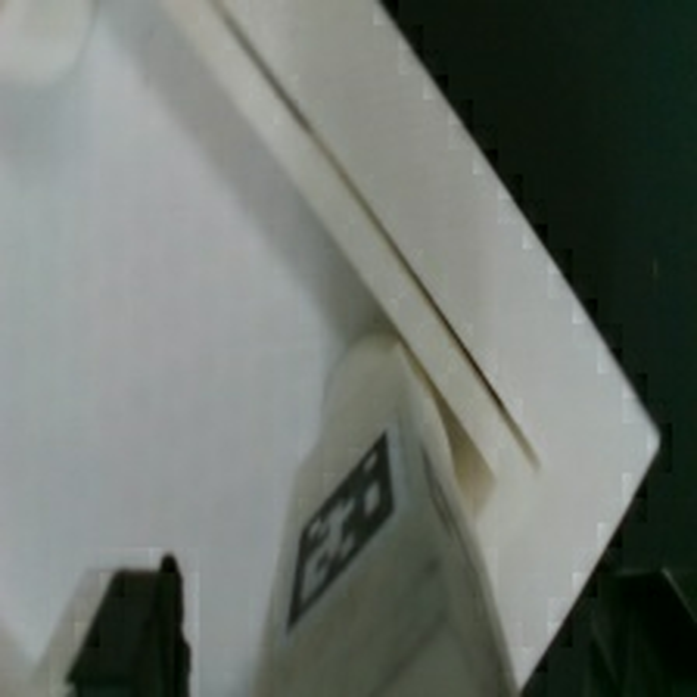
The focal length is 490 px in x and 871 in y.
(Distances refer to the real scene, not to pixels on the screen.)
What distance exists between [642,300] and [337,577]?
4.30 inches

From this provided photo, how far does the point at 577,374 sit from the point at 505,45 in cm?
5.2

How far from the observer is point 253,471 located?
0.143 m

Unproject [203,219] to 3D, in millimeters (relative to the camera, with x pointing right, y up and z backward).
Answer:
(-41, 19, -133)

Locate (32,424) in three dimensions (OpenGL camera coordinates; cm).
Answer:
(-9.2, -1.3, -14.2)

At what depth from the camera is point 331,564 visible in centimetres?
7.6

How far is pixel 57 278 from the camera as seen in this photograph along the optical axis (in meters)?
0.136

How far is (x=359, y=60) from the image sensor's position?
10.2 centimetres

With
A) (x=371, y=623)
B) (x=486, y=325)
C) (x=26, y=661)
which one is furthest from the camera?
(x=26, y=661)

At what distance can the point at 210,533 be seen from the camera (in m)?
0.146

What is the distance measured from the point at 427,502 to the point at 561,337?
57mm

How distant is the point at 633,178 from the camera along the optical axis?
13.4cm

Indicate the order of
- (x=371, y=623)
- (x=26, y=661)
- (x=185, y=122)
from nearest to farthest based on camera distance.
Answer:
(x=371, y=623), (x=185, y=122), (x=26, y=661)

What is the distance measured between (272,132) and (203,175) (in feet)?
0.115

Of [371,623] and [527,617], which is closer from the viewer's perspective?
[371,623]

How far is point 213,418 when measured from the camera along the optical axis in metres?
0.141

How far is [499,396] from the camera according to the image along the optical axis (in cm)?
11.3

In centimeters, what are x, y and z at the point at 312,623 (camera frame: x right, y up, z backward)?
(-0.6, -2.3, -7.0)

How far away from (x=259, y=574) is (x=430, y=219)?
0.266 feet

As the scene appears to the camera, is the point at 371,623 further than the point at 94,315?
No

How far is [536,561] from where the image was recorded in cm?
11.8

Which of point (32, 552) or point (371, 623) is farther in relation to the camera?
point (32, 552)
